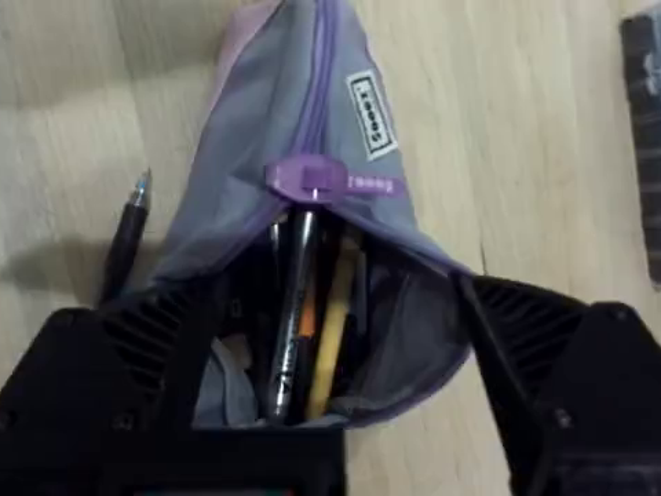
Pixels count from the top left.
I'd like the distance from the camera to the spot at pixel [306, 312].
about 9.1 inches
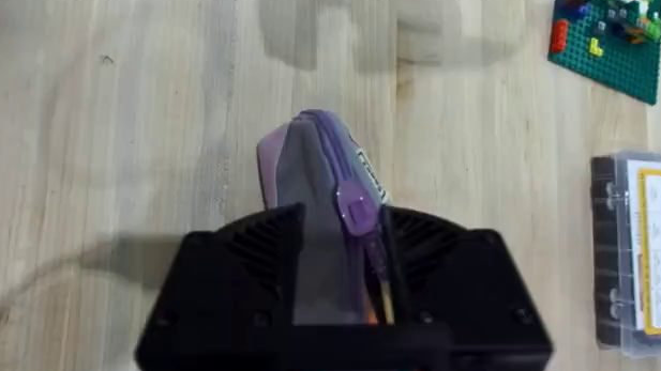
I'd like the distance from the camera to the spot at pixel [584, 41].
about 16.1 inches
